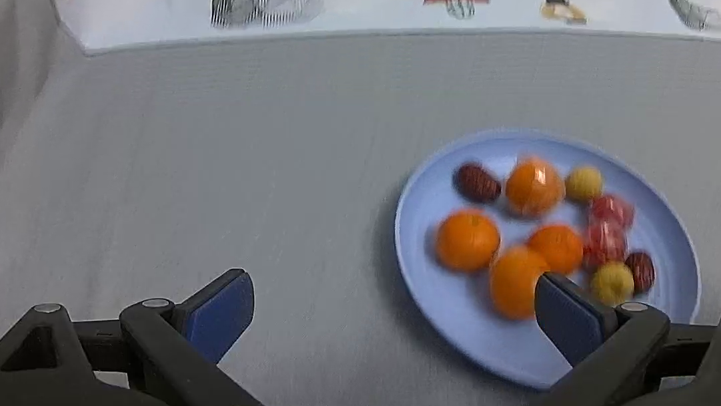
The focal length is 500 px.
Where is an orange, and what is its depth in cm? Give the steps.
Location: (469, 240)
Edges: (435, 240), (499, 240)
Span in pixels = 499 − 435 = 64 px
Physical span ≈ 3.8 cm
Depth = focal length × physical span / span in pixels = 500 × 3.8 / 64 = 29.7 cm
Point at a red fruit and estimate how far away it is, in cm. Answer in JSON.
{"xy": [605, 240], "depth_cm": 29.0}
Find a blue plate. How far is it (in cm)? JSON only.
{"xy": [517, 351], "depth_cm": 25.3}
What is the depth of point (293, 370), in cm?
23.9
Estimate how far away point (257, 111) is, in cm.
39.5
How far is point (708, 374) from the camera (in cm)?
6.4
